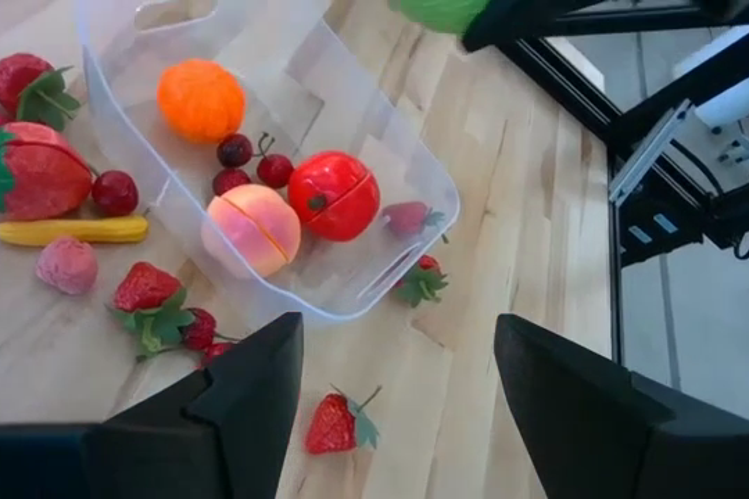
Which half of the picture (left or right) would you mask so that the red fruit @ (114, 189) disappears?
Left.

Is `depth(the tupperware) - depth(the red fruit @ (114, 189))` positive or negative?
Positive.

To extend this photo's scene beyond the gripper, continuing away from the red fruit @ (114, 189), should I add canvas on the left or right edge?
Right.

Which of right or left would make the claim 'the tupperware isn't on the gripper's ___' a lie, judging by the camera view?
Left.

